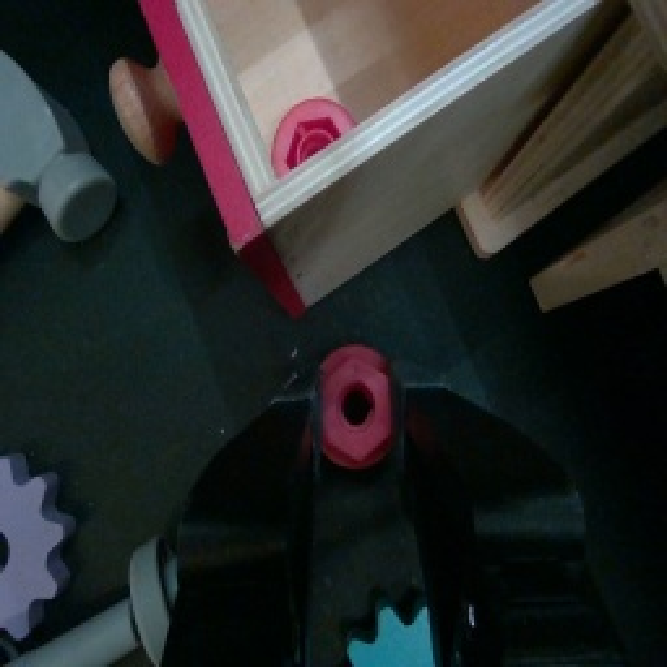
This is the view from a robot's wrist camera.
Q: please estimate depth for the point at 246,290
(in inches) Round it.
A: 6 inches
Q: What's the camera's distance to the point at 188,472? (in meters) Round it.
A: 0.15 meters
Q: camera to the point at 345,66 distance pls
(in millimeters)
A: 165 millimeters
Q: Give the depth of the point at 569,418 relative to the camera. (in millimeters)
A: 155 millimeters
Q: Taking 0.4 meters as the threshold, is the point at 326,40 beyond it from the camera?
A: No
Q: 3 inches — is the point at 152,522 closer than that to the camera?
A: No
